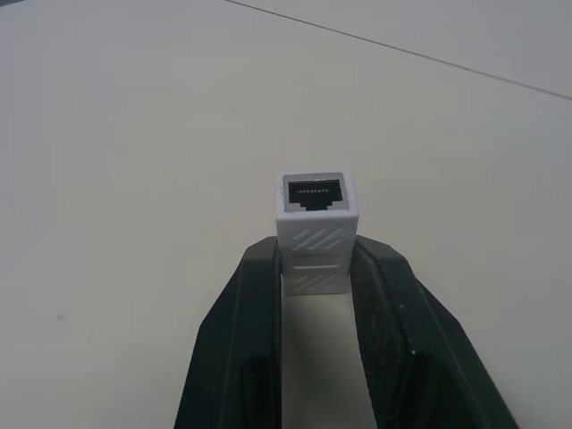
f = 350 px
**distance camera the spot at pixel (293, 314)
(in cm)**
10.1 centimetres

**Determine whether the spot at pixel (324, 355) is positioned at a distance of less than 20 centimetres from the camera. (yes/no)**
Yes

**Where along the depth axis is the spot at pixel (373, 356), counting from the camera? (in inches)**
2.9 inches

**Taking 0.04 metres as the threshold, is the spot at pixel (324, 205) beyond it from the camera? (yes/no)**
Yes

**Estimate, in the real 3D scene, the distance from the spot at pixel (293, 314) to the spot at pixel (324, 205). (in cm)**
3.5 centimetres

